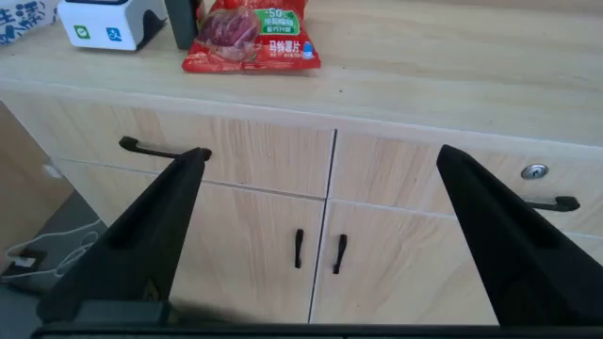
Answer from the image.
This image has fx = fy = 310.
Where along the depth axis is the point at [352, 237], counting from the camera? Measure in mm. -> 549mm
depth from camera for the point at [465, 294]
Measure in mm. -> 683mm
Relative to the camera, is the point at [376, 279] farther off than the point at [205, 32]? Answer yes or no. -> yes
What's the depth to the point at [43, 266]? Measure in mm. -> 1235mm
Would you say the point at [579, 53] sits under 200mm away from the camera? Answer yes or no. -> no
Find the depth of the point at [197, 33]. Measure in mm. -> 418mm
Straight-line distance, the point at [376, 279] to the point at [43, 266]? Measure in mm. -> 1318mm
